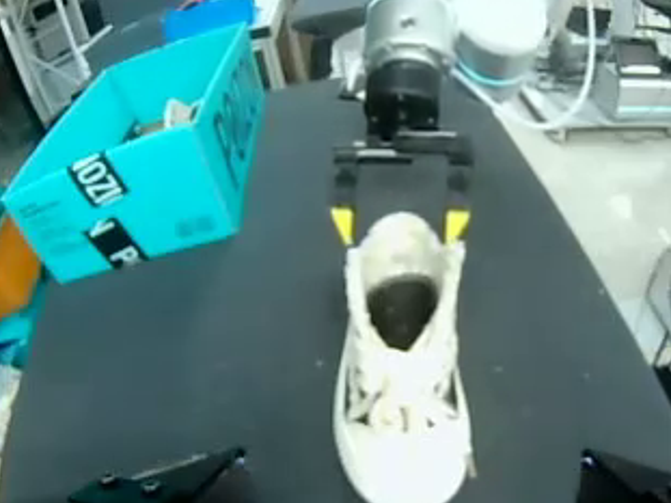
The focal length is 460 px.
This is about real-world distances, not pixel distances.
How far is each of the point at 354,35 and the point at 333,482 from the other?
4.320ft

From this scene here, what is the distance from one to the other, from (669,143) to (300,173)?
1.99 meters

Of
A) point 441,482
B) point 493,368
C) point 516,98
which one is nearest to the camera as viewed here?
point 441,482

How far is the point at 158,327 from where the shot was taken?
0.47 metres

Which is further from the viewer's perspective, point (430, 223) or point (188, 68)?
point (188, 68)

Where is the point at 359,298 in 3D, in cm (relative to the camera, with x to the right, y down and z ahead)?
(1.7, 3.4, 32.7)

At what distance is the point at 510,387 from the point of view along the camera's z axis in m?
0.34

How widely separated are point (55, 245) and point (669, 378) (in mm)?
1262

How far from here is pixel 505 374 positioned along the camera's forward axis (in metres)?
0.35

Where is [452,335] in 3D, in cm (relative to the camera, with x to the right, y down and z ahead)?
(7.8, 5.7, 29.7)

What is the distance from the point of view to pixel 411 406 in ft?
0.91

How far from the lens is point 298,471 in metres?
0.33

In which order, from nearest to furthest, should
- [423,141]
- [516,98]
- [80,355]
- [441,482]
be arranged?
[441,482], [423,141], [80,355], [516,98]

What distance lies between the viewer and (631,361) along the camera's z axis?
0.33 m

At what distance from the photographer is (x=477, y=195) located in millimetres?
517

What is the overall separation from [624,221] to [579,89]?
916mm

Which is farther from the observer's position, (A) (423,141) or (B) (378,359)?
(A) (423,141)

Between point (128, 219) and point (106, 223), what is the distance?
1.24 inches

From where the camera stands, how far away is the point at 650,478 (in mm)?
68

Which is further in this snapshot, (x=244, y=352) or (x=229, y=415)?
(x=244, y=352)

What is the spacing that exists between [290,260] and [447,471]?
29.1cm

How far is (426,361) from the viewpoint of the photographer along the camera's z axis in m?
0.28

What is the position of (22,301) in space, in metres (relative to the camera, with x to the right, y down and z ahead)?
(-1.258, 0.151, 1.496)
